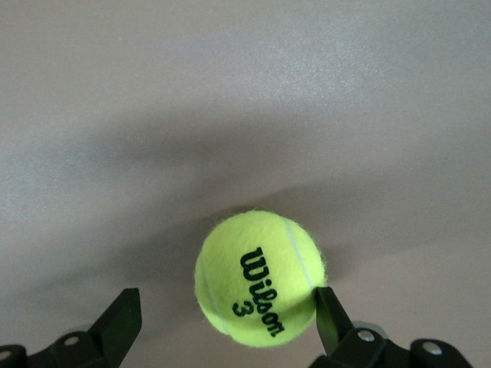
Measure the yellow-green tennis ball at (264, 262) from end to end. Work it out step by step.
True size ≈ 6.6 cm
Edge pixels: (236, 341), (281, 216)
Size in the image = √((281 − 236)² + (341 − 216)²) = 133 px
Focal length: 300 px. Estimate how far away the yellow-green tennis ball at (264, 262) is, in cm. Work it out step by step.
Depth = focal length × true size / size in the image = 300 × 6.6 / 133 = 14.9 cm
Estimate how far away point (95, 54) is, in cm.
16.5
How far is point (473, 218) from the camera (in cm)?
18.5
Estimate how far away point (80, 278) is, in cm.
19.6
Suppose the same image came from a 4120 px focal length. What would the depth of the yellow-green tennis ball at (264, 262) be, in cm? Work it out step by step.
Depth = focal length × true size / size in the image = 4120 × 6.6 / 133 = 204.5 cm
